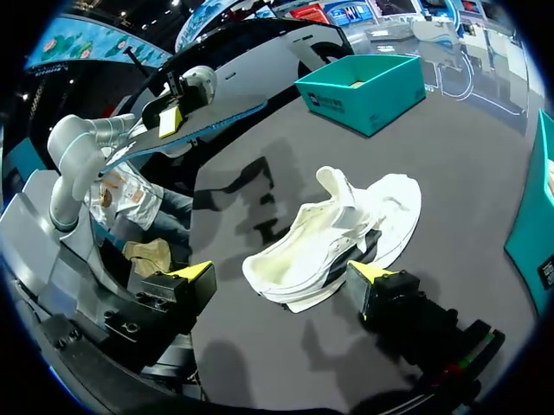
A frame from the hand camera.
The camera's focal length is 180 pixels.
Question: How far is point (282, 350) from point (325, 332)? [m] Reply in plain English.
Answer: About 0.076 m.

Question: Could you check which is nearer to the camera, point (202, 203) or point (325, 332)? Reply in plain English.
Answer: Point (325, 332) is in front.

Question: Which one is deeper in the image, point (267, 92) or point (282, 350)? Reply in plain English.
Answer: Point (267, 92) is further.

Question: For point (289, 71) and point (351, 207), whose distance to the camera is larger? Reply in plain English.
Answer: I'd go with point (289, 71).

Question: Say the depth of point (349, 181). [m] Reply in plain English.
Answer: I'd estimate 0.367 m.

